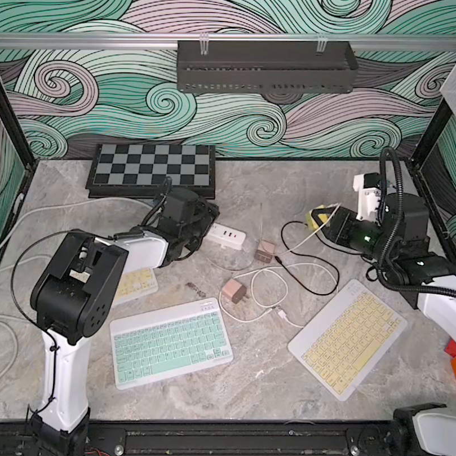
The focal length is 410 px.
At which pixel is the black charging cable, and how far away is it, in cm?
(291, 221), 108.6 cm
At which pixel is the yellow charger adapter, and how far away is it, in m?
(313, 225), 0.822 m
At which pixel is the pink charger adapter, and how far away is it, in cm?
(234, 290), 94.0 cm
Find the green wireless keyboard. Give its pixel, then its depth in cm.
(162, 344), 88.0 cm
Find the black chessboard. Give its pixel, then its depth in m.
(114, 171), 1.166 m
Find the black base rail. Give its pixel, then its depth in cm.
(141, 447), 76.5 cm
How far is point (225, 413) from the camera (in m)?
0.797
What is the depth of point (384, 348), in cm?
87.3
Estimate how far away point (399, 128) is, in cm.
121.1
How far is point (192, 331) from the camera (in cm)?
90.4
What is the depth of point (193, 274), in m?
0.992
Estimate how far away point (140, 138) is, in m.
1.243
